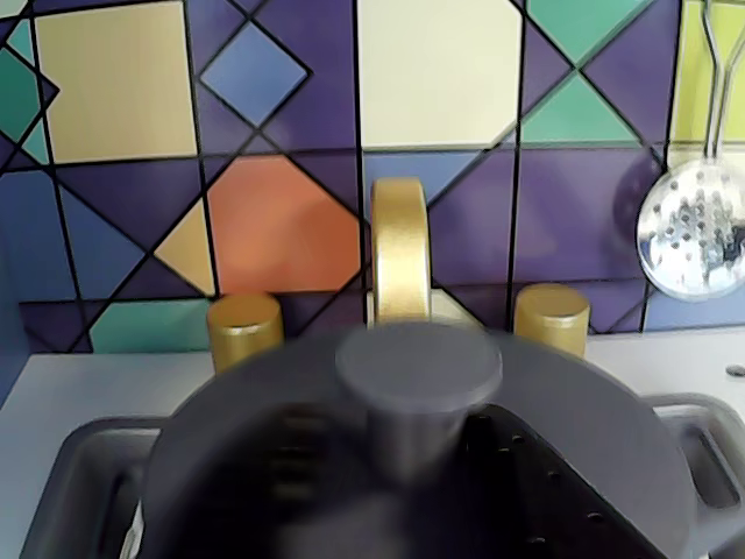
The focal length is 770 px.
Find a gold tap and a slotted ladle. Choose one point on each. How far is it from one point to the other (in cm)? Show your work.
Gold tap: pixel (398, 250), depth: about 22.8 cm
Slotted ladle: pixel (693, 227), depth: about 28.7 cm
Difference in the image plane: about 11.3 cm
Depth difference = 28.7 - 22.8 = 5.9 cm
Straight-line distance = sqrt(difference in the image plane^2 + depth difference^2) = sqrt(11.3^2 + 5.9^2) = 12.7 cm
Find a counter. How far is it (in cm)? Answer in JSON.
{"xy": [82, 390], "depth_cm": 32.5}
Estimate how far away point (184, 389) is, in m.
0.324
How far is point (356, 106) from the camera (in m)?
0.286
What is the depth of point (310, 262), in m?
0.318
